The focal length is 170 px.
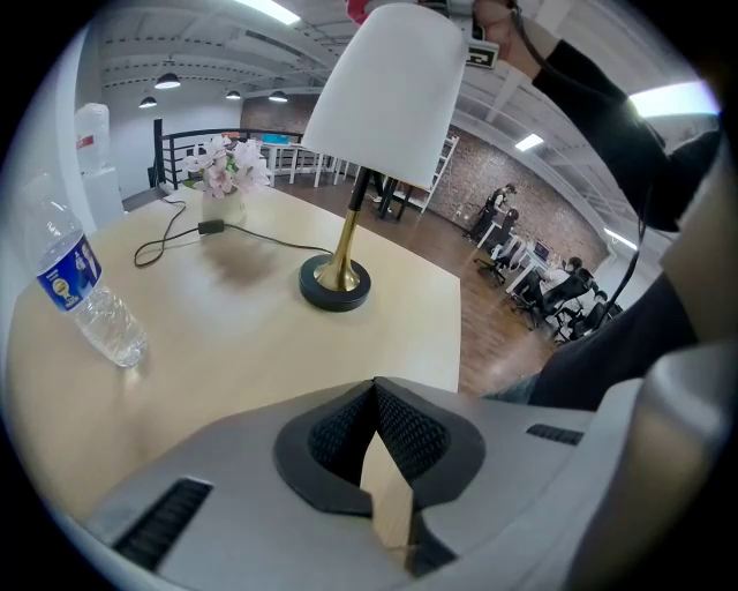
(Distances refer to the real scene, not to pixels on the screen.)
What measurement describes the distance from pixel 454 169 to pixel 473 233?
1.688 metres

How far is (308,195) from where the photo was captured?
8.650 feet

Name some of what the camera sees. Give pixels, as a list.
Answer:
- clear water bottle [88,293]
- white shade [388,95]

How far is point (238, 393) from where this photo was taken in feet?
0.489

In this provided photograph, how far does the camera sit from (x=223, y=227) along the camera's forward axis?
31.7 cm

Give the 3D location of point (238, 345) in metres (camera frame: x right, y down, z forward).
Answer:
(-0.169, 0.069, 0.185)

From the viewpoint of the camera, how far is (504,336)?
5.370 feet

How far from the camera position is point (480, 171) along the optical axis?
10.896ft

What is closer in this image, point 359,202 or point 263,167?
point 359,202

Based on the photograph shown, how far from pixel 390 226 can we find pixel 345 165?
2.735 metres

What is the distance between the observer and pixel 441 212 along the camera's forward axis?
4.235 m

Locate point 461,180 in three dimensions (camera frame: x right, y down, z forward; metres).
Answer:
(2.265, -2.762, 3.604)

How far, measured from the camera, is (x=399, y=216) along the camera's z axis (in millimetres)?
3004

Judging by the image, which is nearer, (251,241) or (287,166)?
(251,241)

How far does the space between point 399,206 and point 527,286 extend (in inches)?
119.32

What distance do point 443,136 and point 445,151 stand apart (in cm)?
479.2

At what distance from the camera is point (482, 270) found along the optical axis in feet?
8.936
